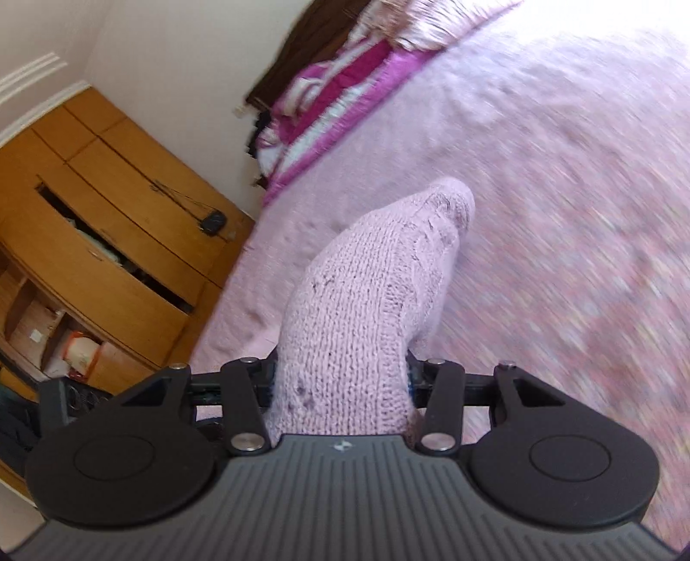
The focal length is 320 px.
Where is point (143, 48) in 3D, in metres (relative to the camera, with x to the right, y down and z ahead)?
(-1.620, -1.788, 1.767)

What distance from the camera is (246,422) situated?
6.3 cm

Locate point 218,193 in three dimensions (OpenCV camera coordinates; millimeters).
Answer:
(-1154, -708, 2760)

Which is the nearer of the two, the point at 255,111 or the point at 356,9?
the point at 356,9

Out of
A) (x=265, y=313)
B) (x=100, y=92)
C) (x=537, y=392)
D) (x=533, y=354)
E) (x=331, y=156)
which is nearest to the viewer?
(x=537, y=392)

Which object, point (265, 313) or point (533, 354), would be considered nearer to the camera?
point (533, 354)

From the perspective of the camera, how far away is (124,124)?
2.197m

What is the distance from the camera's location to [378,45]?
131.0cm

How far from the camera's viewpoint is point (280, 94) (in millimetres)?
2011

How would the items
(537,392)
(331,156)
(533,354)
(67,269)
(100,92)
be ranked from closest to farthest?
(537,392), (533,354), (331,156), (67,269), (100,92)

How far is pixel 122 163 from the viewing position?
209.3 centimetres

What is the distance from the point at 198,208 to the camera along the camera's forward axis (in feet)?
8.324

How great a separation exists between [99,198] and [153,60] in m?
1.193

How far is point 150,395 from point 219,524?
0.050m

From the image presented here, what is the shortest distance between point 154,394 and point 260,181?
2.272 m

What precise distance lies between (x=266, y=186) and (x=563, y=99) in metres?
2.081

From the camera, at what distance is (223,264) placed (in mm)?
2531

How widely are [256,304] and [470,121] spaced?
1.897ft

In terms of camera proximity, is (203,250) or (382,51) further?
(203,250)

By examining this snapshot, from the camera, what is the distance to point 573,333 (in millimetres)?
175

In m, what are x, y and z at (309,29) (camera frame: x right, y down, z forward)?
(-0.222, -1.538, 1.640)

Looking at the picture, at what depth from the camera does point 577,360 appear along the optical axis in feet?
0.533

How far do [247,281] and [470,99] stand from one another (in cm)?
76.1
